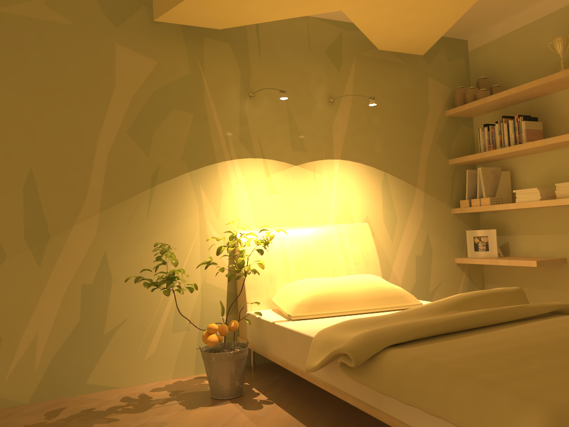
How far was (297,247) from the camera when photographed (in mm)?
3270

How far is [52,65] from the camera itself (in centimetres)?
283

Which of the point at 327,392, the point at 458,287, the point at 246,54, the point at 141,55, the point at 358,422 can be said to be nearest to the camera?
the point at 358,422

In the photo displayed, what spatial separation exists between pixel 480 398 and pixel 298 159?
2.36 metres

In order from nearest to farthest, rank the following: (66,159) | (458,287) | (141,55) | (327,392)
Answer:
(327,392)
(66,159)
(141,55)
(458,287)

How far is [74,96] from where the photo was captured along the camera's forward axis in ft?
9.40

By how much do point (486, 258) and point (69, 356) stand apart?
2.94m

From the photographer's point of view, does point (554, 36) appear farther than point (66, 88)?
Yes

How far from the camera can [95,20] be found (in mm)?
2936

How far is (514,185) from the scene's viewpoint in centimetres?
380

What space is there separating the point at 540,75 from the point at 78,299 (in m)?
3.46

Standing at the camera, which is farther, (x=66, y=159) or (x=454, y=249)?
(x=454, y=249)

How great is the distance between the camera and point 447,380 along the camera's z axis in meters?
1.42

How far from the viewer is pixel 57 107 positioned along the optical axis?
9.26ft

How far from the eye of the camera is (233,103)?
10.7 ft

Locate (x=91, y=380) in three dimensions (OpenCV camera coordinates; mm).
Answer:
(-1104, 954, 2817)

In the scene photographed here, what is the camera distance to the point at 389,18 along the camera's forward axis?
3069mm

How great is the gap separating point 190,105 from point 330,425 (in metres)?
2.06

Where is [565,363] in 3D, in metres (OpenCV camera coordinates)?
(0.83, 0.44, 1.46)

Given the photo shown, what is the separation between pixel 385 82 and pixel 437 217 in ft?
3.73

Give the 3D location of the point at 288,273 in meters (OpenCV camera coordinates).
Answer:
(0.02, 0.38, 3.17)

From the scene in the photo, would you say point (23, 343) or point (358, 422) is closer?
point (358, 422)

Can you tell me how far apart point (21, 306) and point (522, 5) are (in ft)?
12.6
